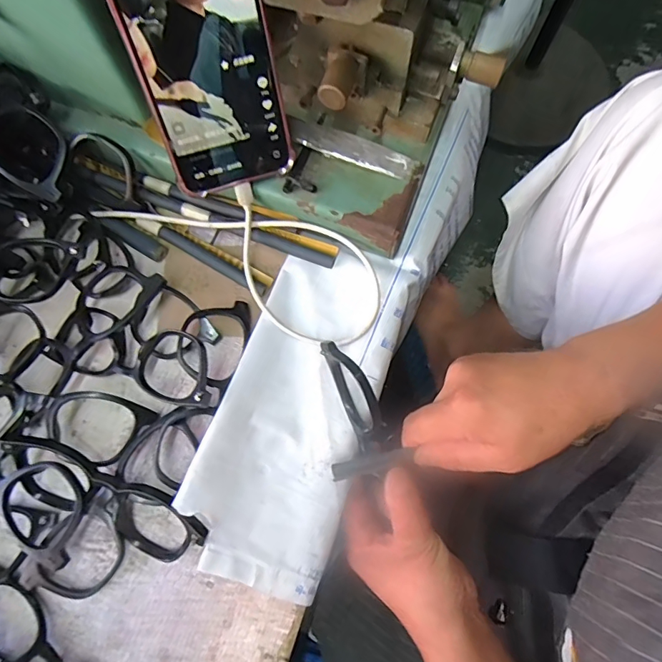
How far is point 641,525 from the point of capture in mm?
198

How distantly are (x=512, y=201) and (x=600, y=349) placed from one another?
0.641 ft

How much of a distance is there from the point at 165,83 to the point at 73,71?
85mm

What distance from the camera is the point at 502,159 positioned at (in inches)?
48.50

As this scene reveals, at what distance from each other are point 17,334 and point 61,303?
41 mm

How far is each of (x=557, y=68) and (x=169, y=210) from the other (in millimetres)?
1311

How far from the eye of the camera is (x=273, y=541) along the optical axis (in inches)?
11.32

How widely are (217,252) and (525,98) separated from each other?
1213 millimetres

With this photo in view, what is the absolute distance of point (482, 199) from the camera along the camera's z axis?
1197mm

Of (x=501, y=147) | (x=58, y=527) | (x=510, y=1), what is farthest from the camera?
(x=501, y=147)

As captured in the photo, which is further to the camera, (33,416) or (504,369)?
(33,416)

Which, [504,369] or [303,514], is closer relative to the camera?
[504,369]

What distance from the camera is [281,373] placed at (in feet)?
1.037

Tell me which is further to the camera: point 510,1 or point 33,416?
point 510,1

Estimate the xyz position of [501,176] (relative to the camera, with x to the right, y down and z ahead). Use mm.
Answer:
(459, -415, 1223)

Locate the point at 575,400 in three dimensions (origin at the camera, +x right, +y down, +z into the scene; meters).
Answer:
(0.130, 0.037, 0.242)

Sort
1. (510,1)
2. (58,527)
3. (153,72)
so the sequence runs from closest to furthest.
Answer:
(153,72) < (58,527) < (510,1)

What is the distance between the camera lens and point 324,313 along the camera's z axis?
0.330 m

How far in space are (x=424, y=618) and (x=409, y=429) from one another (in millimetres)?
112

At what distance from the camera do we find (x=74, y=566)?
0.955 ft

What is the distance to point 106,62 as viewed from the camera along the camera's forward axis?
0.893 feet

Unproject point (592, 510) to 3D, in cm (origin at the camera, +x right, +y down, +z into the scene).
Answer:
(17.3, 11.9, 30.1)

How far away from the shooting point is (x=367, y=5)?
0.215m
